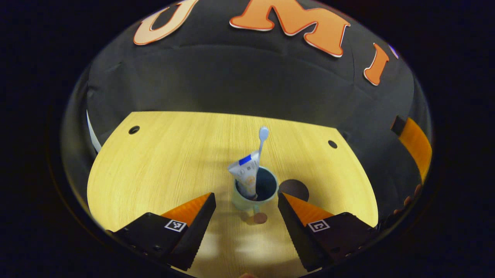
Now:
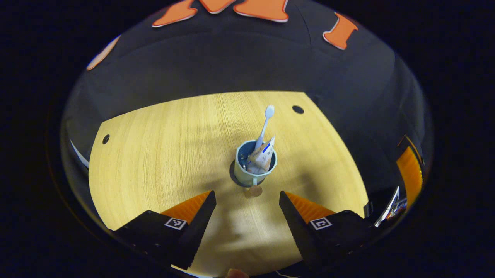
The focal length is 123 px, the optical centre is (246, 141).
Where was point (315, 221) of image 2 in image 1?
on the gripper
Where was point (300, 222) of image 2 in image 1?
on the gripper
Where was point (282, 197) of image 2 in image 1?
on the gripper
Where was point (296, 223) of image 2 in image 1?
on the gripper
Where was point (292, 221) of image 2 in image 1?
on the gripper
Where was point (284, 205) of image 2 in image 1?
on the gripper
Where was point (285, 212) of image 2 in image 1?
on the gripper
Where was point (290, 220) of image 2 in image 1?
on the gripper
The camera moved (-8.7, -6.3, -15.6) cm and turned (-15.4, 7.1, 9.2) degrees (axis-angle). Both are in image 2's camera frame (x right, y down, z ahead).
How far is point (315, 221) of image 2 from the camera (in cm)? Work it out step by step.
Same point in image 1: it moves with the camera, so can't triangulate
Depth ≈ 6.6 cm
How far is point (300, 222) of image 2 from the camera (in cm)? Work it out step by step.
Same point in image 1: it moves with the camera, so can't triangulate
Depth ≈ 7.4 cm
